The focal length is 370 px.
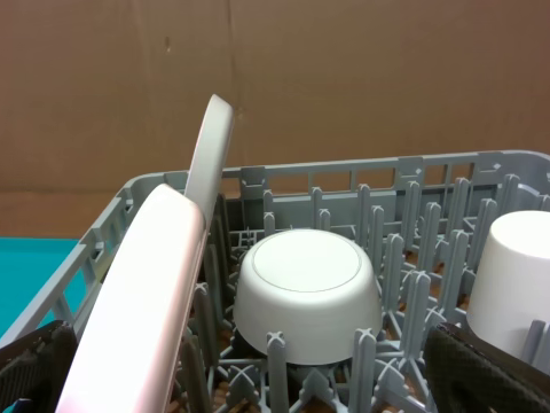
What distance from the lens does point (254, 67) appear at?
1.827ft

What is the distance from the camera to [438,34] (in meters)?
0.521

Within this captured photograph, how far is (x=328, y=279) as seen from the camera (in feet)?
0.849

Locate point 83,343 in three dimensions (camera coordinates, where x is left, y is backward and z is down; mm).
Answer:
(51, -95, 37)

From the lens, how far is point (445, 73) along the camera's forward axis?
540 mm

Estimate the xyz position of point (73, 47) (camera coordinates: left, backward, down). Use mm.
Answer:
(324, -573, -256)

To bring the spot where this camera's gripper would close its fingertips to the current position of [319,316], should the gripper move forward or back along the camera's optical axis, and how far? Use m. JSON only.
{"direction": "forward", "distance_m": 0.149}

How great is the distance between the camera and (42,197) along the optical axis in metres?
0.673

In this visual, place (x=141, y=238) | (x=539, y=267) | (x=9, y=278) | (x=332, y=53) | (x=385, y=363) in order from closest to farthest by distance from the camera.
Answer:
(x=141, y=238)
(x=539, y=267)
(x=385, y=363)
(x=9, y=278)
(x=332, y=53)

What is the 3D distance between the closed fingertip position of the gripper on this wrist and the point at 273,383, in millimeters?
165

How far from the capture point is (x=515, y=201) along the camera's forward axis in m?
0.465

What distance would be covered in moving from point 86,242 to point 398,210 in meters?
0.356

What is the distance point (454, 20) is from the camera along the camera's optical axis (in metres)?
0.512

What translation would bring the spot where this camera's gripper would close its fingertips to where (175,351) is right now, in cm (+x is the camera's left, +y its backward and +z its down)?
(2.2, -1.0, 0.7)

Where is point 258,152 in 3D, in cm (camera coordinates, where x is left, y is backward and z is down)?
(2.8, -61.4, -9.0)

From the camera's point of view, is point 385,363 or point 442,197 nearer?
point 385,363

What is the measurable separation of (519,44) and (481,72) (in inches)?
2.12

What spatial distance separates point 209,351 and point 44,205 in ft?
1.693

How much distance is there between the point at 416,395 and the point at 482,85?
17.74 inches

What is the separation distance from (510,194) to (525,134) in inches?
6.27

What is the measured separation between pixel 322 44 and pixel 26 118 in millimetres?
531

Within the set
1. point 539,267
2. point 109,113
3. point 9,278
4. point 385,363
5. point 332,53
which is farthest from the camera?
point 109,113

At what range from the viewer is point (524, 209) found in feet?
1.497

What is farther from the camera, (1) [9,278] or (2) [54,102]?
(2) [54,102]

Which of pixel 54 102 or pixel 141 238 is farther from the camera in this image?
pixel 54 102

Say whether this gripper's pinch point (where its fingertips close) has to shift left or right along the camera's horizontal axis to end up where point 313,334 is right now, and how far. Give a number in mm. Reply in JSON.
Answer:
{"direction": "right", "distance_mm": 31}

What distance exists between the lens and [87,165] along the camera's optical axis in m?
0.666
